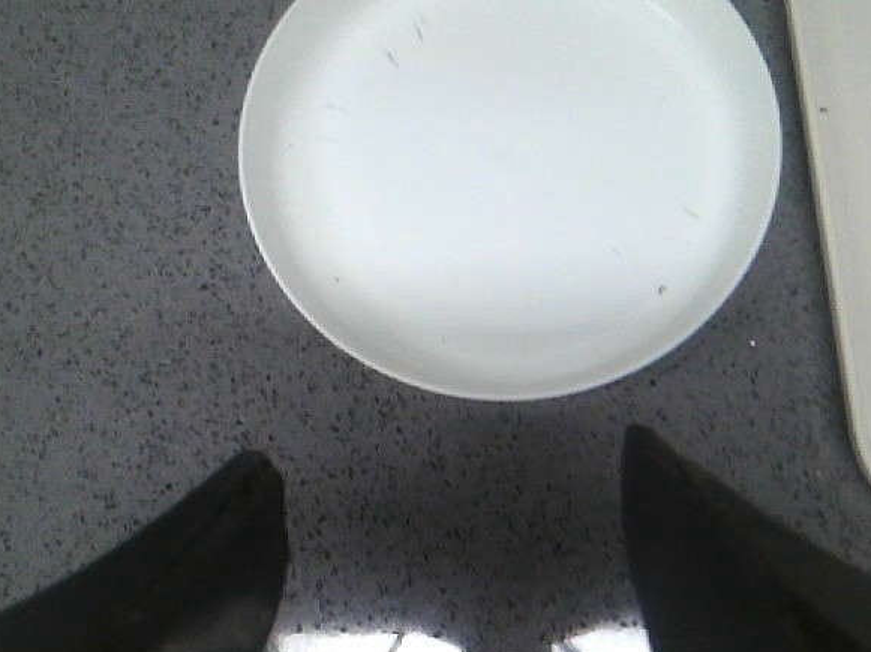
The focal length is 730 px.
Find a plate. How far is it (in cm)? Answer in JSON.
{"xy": [510, 180], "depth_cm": 26.2}
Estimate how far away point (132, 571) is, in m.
0.079
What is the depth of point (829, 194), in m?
0.251
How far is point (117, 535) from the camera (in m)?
0.245
